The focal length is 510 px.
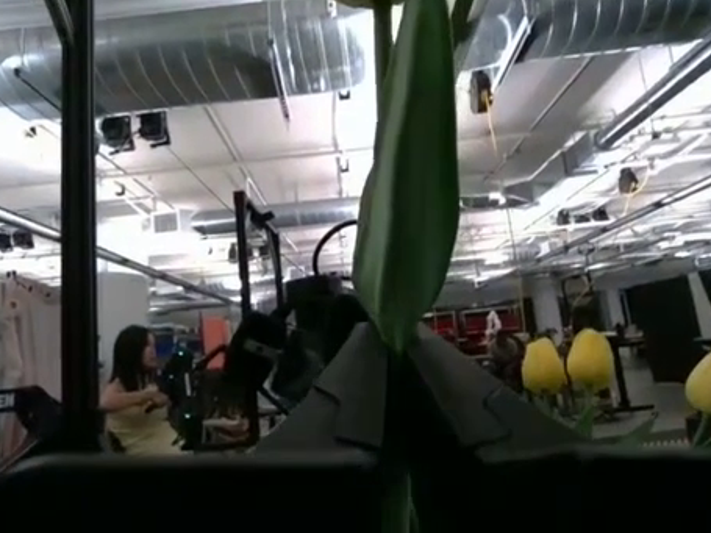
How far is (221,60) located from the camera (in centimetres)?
265.2

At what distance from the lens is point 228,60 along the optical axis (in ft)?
8.716

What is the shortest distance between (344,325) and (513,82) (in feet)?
12.421

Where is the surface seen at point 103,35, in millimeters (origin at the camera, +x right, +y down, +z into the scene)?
(-1270, -1166, 2480)

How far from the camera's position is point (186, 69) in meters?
2.682

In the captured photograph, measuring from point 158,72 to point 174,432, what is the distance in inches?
73.42

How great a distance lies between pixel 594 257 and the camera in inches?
214.41

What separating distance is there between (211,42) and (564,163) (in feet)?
12.365

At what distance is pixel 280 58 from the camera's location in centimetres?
267.1

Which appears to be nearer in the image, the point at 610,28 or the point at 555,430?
the point at 555,430

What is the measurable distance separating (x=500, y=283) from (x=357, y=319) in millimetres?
5117

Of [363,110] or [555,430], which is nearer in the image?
[555,430]

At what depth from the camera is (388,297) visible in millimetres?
95

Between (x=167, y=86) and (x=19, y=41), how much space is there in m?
0.732

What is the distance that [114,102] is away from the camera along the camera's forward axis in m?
2.844

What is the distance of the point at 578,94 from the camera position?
13.445 ft

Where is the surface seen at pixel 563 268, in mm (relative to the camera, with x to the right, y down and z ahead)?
(2166, 16, 5437)

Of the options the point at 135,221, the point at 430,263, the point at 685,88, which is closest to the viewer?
the point at 430,263

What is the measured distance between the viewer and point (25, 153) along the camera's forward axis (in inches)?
147.82

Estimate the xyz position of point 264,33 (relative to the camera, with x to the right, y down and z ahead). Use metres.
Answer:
(-0.466, -1.190, 2.568)

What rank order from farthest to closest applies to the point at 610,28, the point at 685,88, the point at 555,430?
the point at 685,88, the point at 610,28, the point at 555,430

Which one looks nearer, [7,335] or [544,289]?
[7,335]

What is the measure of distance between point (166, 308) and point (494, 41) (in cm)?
390.1
